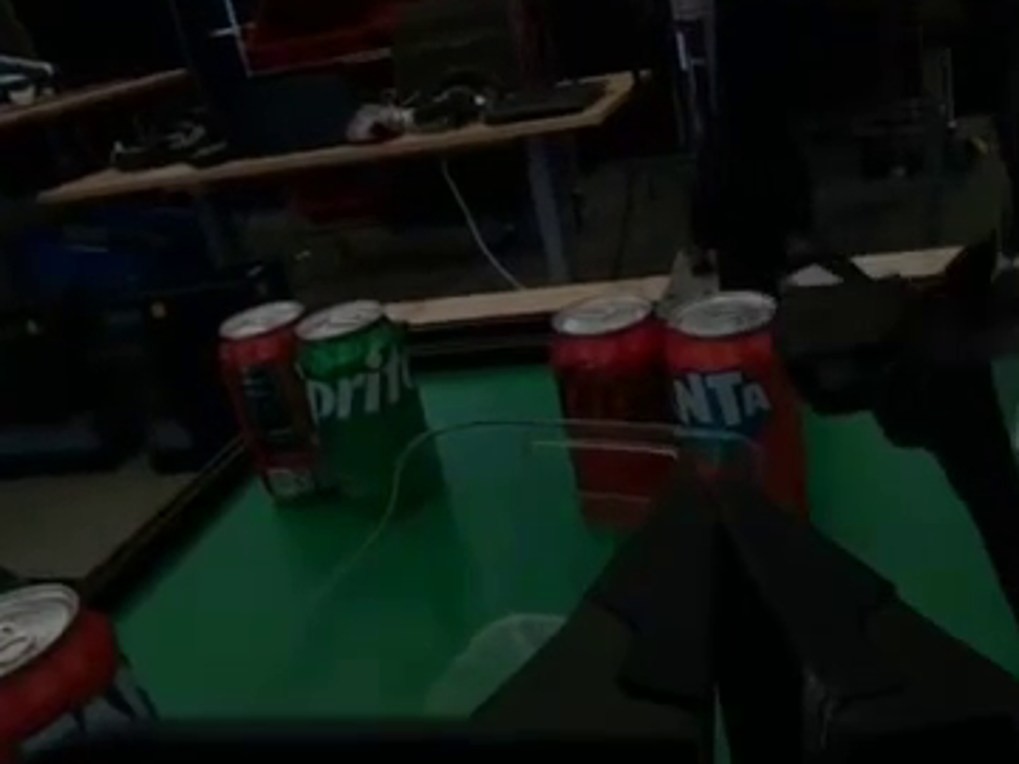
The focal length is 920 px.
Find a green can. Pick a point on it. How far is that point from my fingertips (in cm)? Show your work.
Where the fingertips would meet: pixel (697, 522), depth ≈ 11.0 cm
Green can: pixel (352, 340), depth ≈ 54.6 cm
Forward = object depth - fingertip depth = 54.6 - 11.0 = 43.6 cm
Right of the fingertips ≈ -16.5 cm
Down from the fingertips ≈ -3.2 cm
Total distance = √(forward² + right² + down²) = √(43.6² + (-16.5)² + (-3.2)²) = 46.7 cm
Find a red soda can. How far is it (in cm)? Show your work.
Location: (609, 326)
Edges: (564, 416), (668, 406)
Size in pixels = √((668 - 564)² + (416 - 406)²) = 104 px
Actual size ≈ 5.7 cm
Distance from the camera = focal length · actual size / size in pixels = 920 · 5.7 / 104 = 50.4 cm
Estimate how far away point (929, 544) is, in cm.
46.7
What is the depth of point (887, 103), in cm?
327.4
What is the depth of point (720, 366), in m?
0.45
